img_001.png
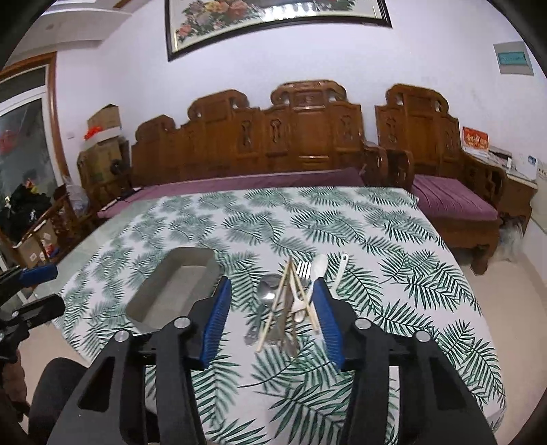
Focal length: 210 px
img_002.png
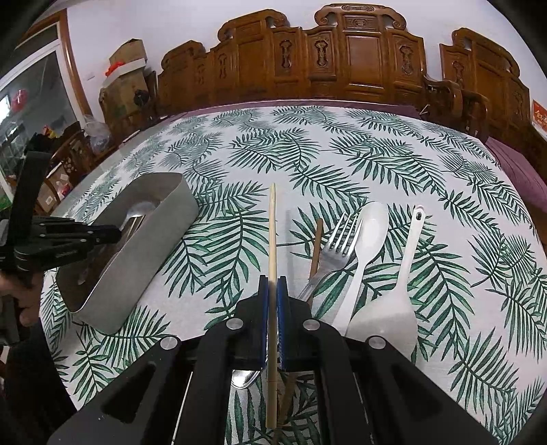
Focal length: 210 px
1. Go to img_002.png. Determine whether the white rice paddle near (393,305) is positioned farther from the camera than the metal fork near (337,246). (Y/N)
N
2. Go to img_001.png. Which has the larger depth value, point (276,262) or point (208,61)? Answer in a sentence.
Between point (276,262) and point (208,61), the more distant from the lens is point (208,61).
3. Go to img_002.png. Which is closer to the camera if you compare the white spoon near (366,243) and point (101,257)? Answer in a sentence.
Out of the white spoon near (366,243) and point (101,257), closest to the camera is the white spoon near (366,243).
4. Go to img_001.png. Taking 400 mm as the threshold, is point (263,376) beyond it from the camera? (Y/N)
N
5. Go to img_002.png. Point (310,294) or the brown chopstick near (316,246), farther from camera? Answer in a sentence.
Of point (310,294) and the brown chopstick near (316,246), the one with the larger depth is the brown chopstick near (316,246).
